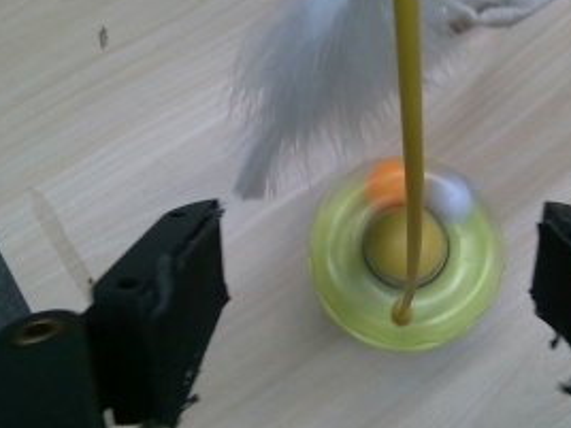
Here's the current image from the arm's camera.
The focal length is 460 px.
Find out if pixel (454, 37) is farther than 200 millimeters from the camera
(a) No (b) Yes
(b) Yes
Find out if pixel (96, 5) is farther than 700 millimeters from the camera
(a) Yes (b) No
(b) No
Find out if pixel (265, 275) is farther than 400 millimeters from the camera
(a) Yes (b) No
(b) No
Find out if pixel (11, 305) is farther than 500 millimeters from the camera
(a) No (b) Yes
(b) Yes
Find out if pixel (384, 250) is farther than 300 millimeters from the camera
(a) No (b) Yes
(a) No
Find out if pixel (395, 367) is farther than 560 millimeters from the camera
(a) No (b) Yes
(a) No
